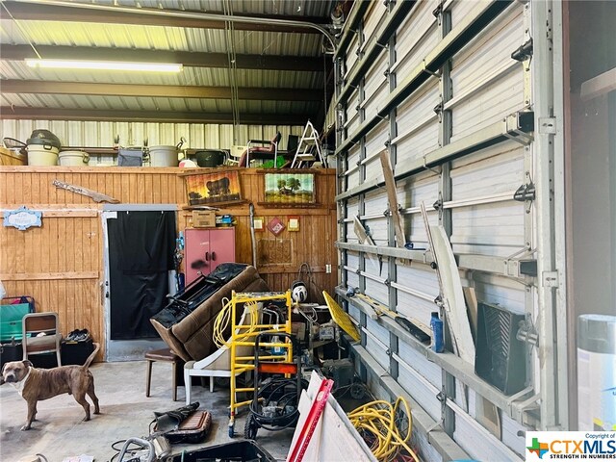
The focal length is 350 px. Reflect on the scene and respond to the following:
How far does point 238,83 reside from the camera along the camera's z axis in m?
7.14

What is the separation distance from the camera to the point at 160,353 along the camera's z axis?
13.7ft

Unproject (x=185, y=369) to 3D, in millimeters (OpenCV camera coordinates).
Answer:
(-1340, 1508, 3797)

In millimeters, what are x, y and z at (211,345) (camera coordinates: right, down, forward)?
(-1143, 1348, 4109)

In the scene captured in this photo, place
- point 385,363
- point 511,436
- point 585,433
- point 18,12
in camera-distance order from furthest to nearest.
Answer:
point 18,12
point 385,363
point 511,436
point 585,433

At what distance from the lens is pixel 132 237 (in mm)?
5605

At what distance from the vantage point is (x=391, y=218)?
10.6 ft

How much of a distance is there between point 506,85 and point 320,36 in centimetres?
487

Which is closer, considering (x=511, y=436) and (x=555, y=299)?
(x=555, y=299)

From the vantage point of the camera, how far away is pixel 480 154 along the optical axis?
6.29 feet

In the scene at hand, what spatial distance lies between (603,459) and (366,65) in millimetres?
3691

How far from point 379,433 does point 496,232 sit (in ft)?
5.80

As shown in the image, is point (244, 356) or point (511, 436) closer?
point (511, 436)

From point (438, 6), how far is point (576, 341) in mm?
2086

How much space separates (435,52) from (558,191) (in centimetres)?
123

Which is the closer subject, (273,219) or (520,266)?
(520,266)

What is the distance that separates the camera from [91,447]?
3129mm

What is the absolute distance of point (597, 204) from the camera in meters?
1.41

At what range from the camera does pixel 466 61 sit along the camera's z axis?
205cm

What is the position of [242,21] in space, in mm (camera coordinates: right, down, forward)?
(-937, -2974, 4941)

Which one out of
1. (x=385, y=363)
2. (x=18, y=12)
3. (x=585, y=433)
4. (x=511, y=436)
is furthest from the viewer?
(x=18, y=12)

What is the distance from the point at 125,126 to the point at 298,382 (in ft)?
26.2

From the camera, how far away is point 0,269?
5.45 metres
